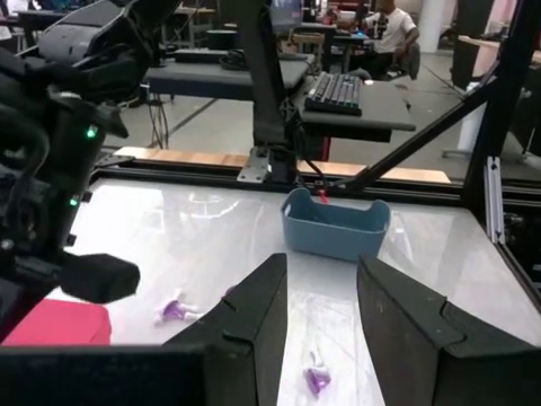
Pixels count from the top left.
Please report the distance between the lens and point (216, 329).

Roughly 0.063 m

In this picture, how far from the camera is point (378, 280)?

Roughly 0.085 m

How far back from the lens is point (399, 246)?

Roughly 0.552 m

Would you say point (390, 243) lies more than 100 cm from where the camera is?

Nope

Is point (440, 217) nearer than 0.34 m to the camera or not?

Nope

